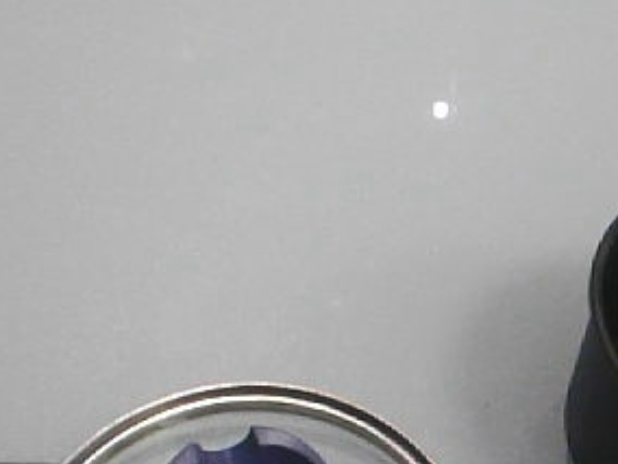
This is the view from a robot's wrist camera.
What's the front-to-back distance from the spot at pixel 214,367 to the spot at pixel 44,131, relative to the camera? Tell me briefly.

About 4.5in.

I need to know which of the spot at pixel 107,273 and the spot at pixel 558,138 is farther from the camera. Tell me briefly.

The spot at pixel 558,138 is further.

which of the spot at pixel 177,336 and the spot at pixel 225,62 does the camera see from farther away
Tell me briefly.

The spot at pixel 225,62, by depth.

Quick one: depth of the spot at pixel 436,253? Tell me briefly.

Looks like 20.5in.

